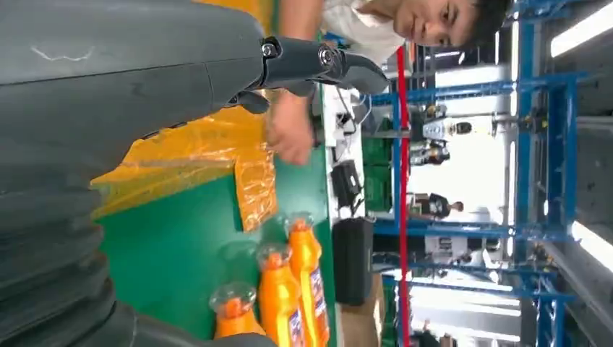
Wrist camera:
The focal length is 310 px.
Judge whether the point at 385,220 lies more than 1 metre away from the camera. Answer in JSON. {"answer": true}
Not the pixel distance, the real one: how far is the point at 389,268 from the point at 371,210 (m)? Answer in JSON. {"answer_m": 0.76}
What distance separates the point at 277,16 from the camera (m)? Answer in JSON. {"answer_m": 0.64}
